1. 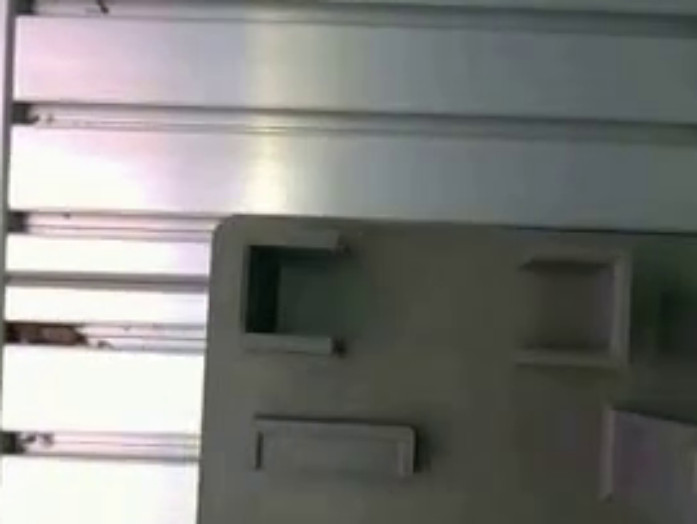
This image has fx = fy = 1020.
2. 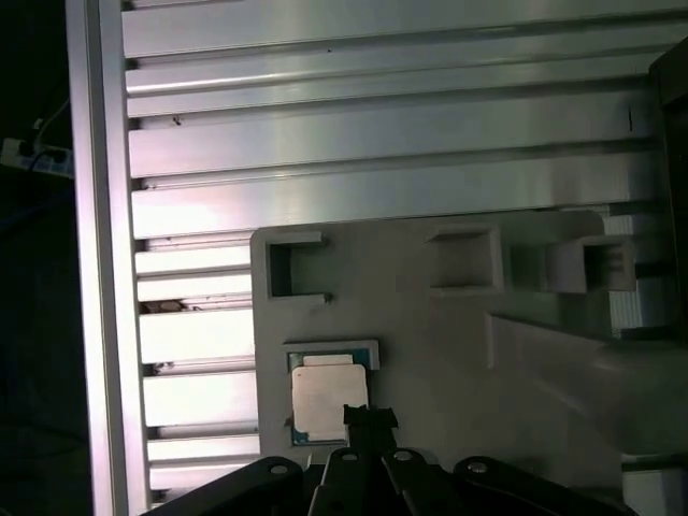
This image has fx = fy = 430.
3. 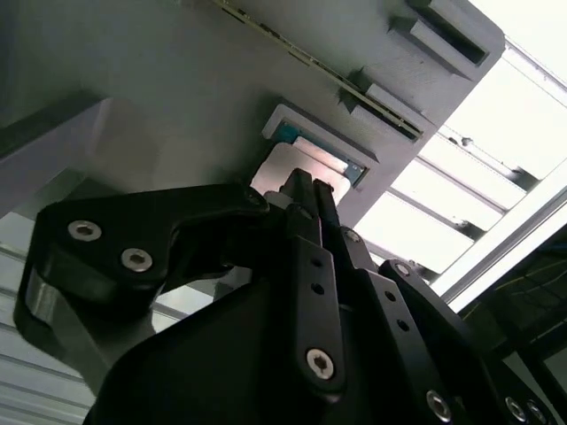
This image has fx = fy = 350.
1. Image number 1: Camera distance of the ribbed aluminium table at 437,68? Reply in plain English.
The picture puts the ribbed aluminium table at 437,68 at a depth of 37.2cm.
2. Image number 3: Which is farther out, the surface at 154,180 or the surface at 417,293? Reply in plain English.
Of the surface at 154,180 and the surface at 417,293, the more remote from the camera is the surface at 154,180.
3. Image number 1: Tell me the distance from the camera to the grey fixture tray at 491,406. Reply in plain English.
Judging by eye, the grey fixture tray at 491,406 is 35.5cm from the camera.
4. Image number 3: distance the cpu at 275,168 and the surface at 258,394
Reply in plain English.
The vector from the cpu at 275,168 to the surface at 258,394 has a length of 11.8cm.
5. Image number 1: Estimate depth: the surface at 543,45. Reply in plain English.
From the lens, the surface at 543,45 is about 37.0cm away.
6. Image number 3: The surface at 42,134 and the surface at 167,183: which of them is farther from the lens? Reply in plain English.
Between the surface at 167,183 and the surface at 42,134, the one that lies farther from the camera is the surface at 167,183.
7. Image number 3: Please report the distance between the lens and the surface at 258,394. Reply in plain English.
The surface at 258,394 appears at a camera distance of 6.1cm.
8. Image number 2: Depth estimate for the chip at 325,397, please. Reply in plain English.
The chip at 325,397 lies at roughly 24.4cm from the camera.
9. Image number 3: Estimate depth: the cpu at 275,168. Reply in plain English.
Relative to the camera, the cpu at 275,168 sits at a depth of 16.6cm.
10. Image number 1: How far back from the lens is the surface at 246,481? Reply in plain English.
Relative to the camera, the surface at 246,481 sits at a depth of 35.6cm.
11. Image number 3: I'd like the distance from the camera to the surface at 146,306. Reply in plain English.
The camera is separated from the surface at 146,306 by 7.1cm.
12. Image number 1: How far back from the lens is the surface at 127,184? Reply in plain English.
The surface at 127,184 has a depth from the camera of 37.4cm.
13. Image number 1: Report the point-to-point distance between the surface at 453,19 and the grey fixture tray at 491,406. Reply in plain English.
Measured in 3D, the distance from the surface at 453,19 to the grey fixture tray at 491,406 is 14.0cm.
